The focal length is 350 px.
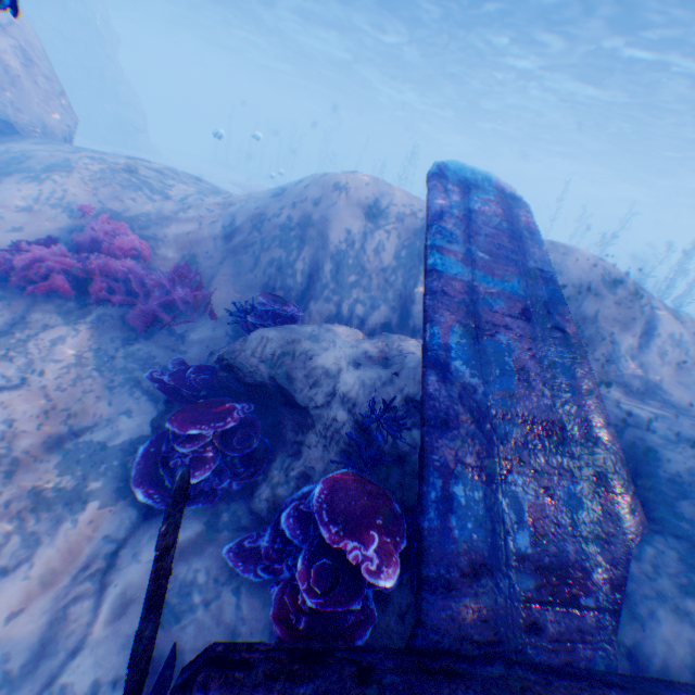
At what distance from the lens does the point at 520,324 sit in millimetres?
4379

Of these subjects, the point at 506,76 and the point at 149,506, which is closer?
the point at 149,506

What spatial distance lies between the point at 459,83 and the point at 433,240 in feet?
108

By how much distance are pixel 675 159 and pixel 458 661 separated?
44117 millimetres

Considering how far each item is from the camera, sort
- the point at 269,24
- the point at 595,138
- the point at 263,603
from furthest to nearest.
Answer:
the point at 595,138 > the point at 269,24 > the point at 263,603

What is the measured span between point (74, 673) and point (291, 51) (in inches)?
1772

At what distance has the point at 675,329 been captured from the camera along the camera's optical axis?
6.99m

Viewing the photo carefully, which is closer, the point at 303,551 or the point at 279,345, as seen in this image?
the point at 303,551

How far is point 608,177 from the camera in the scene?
148ft

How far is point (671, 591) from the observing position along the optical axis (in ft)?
10.7

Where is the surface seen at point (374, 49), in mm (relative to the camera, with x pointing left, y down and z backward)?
(-2097, -23496, -27391)

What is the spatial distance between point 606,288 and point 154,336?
8.75 meters

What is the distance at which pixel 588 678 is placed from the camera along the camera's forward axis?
2.44 meters

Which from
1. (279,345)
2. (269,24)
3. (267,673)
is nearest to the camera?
(267,673)

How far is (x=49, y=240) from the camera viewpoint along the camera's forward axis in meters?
6.25

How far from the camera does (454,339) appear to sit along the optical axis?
4012 mm

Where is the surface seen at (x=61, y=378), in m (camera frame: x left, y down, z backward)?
(4.15, 0.45, -5.04)

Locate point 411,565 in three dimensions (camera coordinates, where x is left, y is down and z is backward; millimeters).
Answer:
(-609, 2087, -3330)

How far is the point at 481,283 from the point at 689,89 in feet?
86.3

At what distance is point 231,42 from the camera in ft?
124

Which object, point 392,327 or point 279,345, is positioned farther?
point 392,327

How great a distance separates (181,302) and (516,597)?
6.33 metres

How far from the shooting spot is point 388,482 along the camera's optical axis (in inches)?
158
